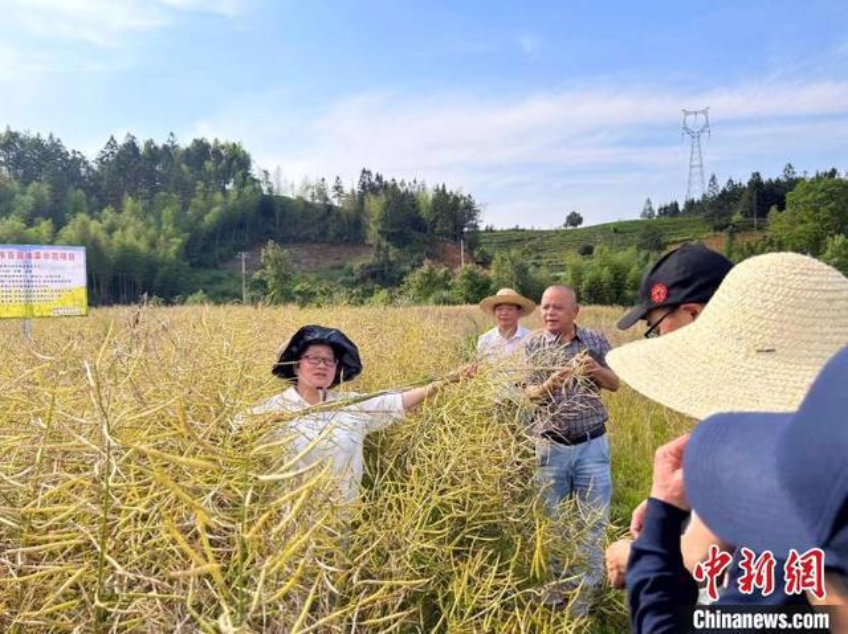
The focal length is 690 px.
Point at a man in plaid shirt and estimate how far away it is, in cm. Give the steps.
Pixel: (573, 424)
Endpoints: (559, 286), (586, 609)
Size in pixels = sqrt((586 - 559)^2 + (609 - 286)^2) = 324 px
Actual size: about 163.5 cm
Depth = focal length * actual size / size in pixels = 690 * 163.5 / 324 = 348.2 cm
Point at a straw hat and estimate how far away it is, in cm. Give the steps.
Pixel: (508, 299)
Endpoints: (480, 302), (534, 303)
Size in pixels = sqrt((534 - 480)^2 + (303 - 302)^2) = 54 px
Actual size: about 36.1 cm
Depth = focal length * actual size / size in pixels = 690 * 36.1 / 54 = 461.3 cm
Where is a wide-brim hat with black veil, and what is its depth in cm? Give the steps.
Pixel: (319, 339)
Endpoints: (281, 352), (358, 354)
Size in pixels = sqrt((358 - 281)^2 + (354 - 352)^2) = 77 px
Actual size: about 31.1 cm
Depth = focal length * actual size / size in pixels = 690 * 31.1 / 77 = 278.7 cm
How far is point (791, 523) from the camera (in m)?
1.20
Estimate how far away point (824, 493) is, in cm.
116.2
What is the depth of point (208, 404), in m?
1.64
